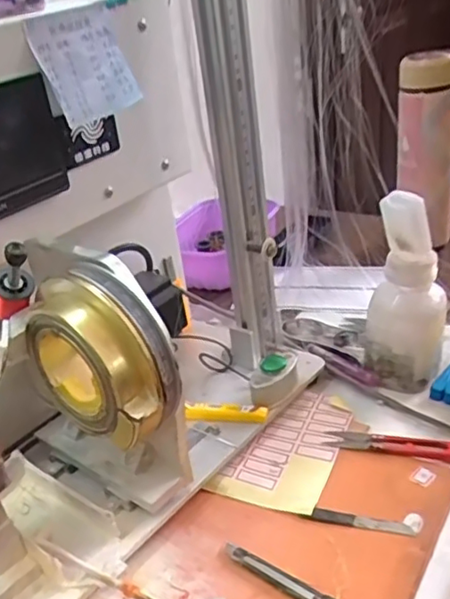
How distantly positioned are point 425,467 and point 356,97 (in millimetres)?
356

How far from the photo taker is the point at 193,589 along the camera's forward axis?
0.400 metres

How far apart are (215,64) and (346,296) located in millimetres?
378

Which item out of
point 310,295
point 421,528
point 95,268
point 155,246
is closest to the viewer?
point 95,268

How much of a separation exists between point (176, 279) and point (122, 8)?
0.250 metres

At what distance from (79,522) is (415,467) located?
25.7 cm

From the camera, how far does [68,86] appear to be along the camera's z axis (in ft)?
1.454

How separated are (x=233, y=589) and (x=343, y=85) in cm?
46.8

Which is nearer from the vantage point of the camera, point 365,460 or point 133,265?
point 365,460

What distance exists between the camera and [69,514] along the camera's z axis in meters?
0.444

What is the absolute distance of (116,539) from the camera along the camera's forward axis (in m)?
0.417

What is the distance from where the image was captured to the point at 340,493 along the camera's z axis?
0.458 meters

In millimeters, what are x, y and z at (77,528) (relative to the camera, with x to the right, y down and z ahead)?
(-108, 167, 432)

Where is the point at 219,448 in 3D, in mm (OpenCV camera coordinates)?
(-5, 122, 496)

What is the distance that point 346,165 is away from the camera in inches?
28.48

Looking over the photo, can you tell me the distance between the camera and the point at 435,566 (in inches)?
15.81

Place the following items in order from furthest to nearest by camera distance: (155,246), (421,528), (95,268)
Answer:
(155,246)
(421,528)
(95,268)

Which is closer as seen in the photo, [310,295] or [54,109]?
[54,109]

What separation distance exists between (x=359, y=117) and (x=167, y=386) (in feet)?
1.297

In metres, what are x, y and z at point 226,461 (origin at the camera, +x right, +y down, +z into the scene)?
(0.001, 0.132, 0.494)

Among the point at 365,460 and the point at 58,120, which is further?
the point at 365,460

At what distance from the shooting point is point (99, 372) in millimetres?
358

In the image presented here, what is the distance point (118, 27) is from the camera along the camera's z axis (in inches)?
18.69
